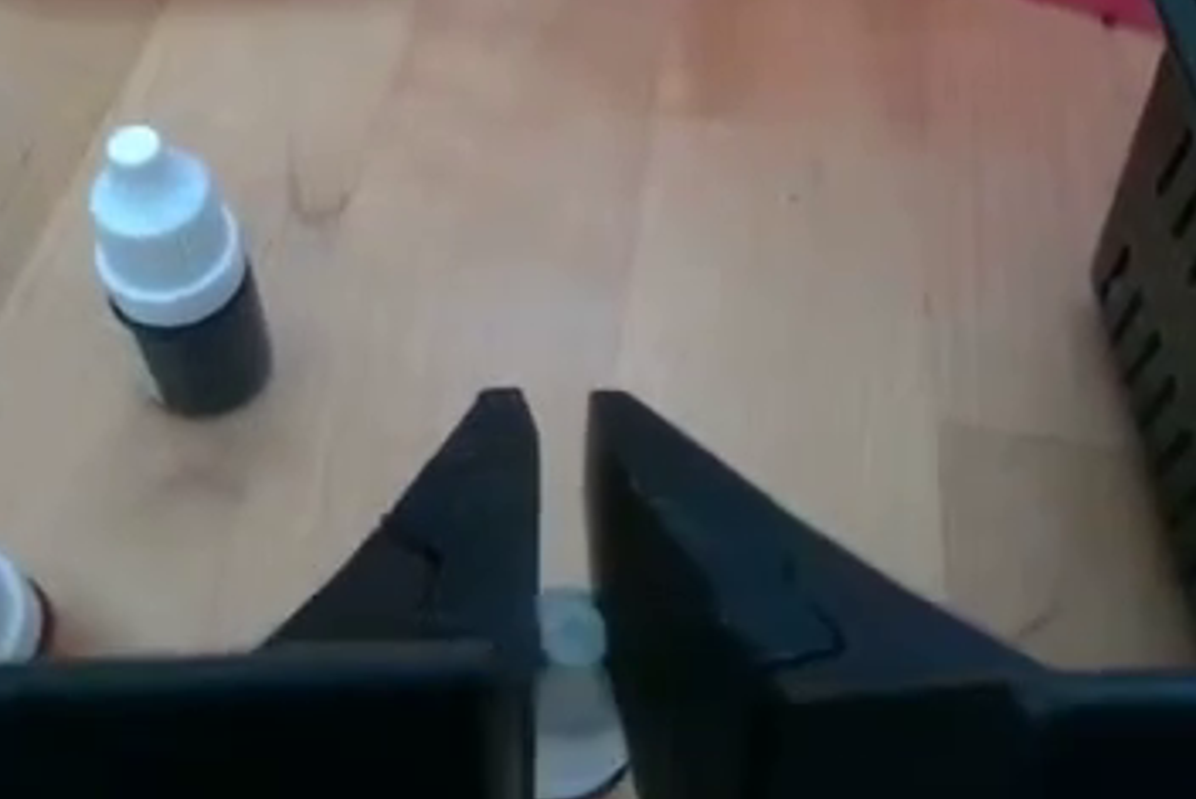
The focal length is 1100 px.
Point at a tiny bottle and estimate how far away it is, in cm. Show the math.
Position in the image: (171, 263)
Edges: (111, 296), (243, 243)
Size in the image = √((243 - 111)² + (296 - 243)²) = 142 px
Physical size ≈ 1.7 cm
Depth = focal length × physical size / size in the image = 1100 × 1.7 / 142 = 13.2 cm
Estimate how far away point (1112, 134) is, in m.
0.186
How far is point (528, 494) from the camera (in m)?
0.082
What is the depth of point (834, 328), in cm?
16.4
